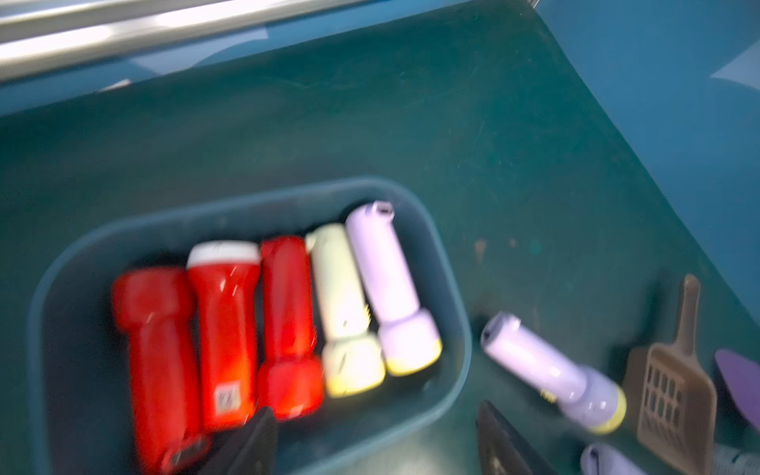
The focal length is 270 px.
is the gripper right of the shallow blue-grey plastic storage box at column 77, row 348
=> yes
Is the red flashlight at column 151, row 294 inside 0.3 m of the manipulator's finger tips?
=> yes
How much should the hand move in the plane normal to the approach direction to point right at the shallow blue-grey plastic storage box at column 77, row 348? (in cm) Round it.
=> left: 17 cm, down: 3 cm
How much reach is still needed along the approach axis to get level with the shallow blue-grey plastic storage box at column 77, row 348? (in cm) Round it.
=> about 5 cm
